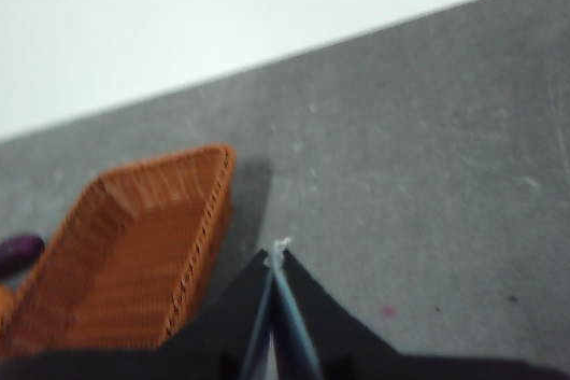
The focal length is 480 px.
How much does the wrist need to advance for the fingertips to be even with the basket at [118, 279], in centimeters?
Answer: 32.3 cm
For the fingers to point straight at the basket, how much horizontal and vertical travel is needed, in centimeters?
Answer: Left by 17.0 cm / down by 22.7 cm
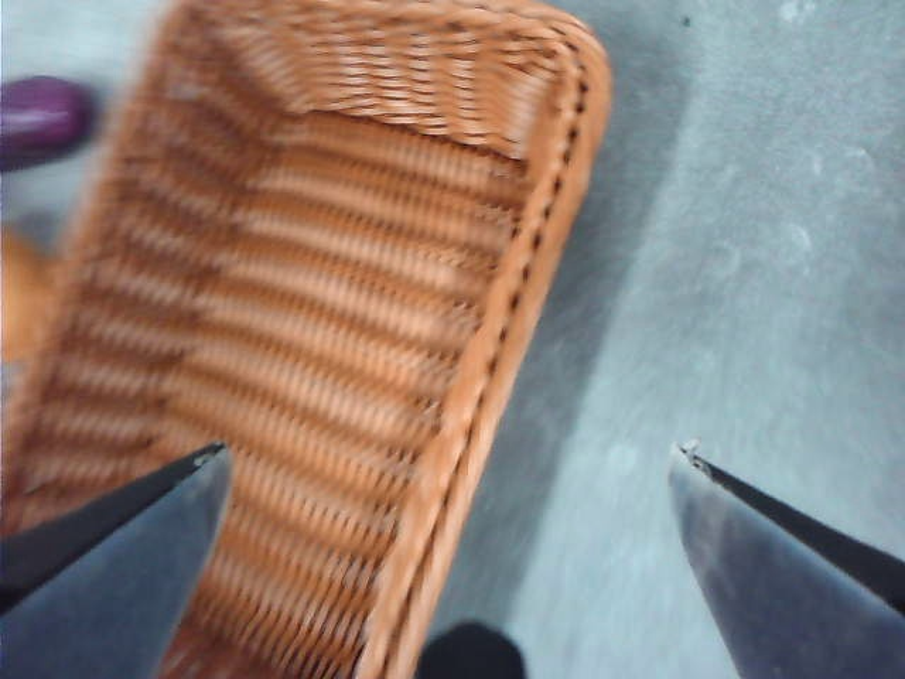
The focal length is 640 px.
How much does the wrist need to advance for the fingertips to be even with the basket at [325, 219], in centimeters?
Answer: 17.7 cm
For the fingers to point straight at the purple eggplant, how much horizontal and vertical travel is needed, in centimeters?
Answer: Left by 20.7 cm / up by 6.2 cm
